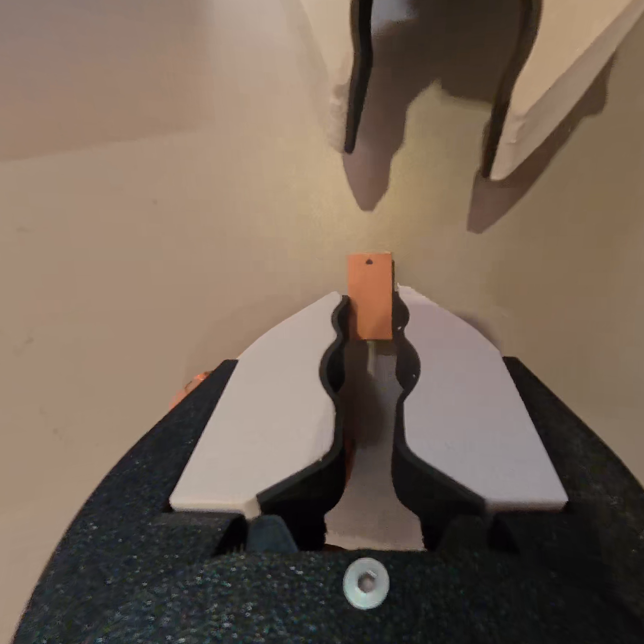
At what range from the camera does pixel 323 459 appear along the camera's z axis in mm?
71

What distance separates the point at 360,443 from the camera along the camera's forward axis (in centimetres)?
15.8

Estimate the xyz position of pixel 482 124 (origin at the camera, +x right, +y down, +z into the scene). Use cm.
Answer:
(6.1, -7.4, 13.7)

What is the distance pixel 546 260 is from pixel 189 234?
0.460 feet

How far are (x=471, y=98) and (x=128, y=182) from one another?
0.443 feet

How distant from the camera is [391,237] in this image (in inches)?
5.78

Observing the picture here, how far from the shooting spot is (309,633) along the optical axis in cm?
4.6

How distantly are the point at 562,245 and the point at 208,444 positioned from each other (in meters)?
0.14

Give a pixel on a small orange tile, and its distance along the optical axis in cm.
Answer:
(369, 295), 14.0 cm

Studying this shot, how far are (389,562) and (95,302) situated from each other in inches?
6.25

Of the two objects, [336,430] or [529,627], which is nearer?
[529,627]

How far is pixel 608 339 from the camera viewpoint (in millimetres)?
138

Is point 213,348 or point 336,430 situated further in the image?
point 213,348

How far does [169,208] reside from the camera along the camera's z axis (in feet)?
0.52

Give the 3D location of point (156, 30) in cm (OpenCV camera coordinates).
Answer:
(-6.0, -10.8, 15.1)

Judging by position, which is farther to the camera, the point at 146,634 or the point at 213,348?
the point at 213,348

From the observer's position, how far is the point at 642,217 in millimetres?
131

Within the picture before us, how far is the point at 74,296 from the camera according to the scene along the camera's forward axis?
0.17 meters
